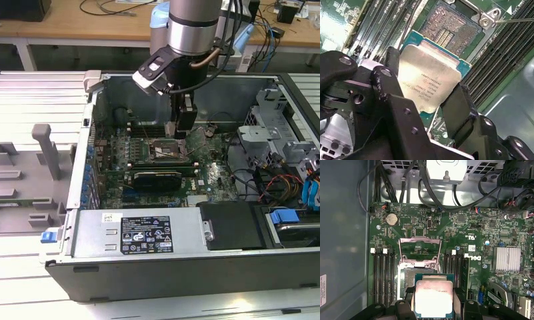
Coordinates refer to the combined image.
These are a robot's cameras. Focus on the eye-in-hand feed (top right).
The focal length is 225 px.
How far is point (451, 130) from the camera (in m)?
0.133
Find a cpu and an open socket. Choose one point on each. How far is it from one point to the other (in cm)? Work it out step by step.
Cpu: pixel (430, 76), depth: about 14.5 cm
Open socket: pixel (451, 22), depth: about 21.5 cm
Gap across the image: about 6.2 cm
Depth gap = 21.5 - 14.5 = 7.0 cm
Distance = sqrt(gap across the image^2 + depth gap^2) = sqrt(6.2^2 + 7.0^2) = 9.4 cm
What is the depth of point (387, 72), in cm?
11.4
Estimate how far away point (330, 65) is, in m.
0.095
